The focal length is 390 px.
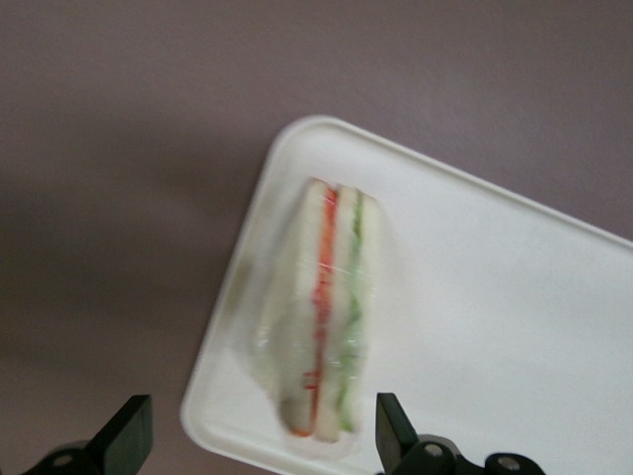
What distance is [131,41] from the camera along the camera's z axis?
0.793ft

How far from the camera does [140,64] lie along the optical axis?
0.802 feet

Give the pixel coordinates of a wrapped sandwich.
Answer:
(325,320)

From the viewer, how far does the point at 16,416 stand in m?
0.292

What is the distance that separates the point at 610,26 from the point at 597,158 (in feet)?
0.260

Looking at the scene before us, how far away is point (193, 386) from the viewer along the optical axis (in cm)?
28.7

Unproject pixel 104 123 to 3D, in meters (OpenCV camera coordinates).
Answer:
(-0.136, -0.073, 0.251)

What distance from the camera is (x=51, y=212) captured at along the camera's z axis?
0.860 ft

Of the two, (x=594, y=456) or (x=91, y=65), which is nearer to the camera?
(x=91, y=65)

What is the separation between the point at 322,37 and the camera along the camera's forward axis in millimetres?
243

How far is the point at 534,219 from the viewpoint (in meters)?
0.264

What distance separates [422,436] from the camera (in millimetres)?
108

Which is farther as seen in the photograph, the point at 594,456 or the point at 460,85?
the point at 594,456

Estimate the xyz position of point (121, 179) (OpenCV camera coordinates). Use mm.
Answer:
(-129, -38, 258)

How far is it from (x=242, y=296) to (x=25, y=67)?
0.197m

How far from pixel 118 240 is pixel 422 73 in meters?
0.228

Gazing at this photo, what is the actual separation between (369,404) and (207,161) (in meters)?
0.213
